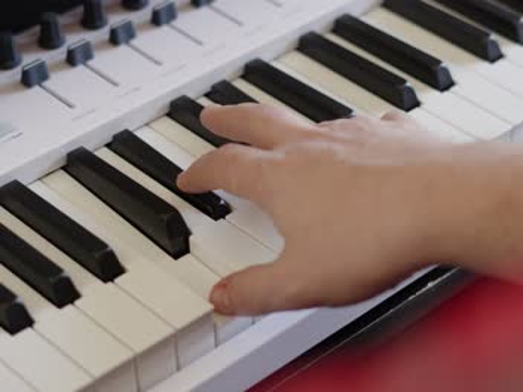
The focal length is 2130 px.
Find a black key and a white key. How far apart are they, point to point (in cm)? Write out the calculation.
Black key: at (131, 201), depth ≈ 119.1 cm
White key: at (138, 245), depth ≈ 116.8 cm
Gap in the image plane ≈ 2.5 cm
Depth gap = 119.1 - 116.8 = 2.3 cm
Total distance = sqrt(gap in the image plane^2 + depth gap^2) = sqrt(2.5^2 + 2.3^2) = 3.4 cm
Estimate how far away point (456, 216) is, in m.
1.071
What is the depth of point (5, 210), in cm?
119.0
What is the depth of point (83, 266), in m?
1.152
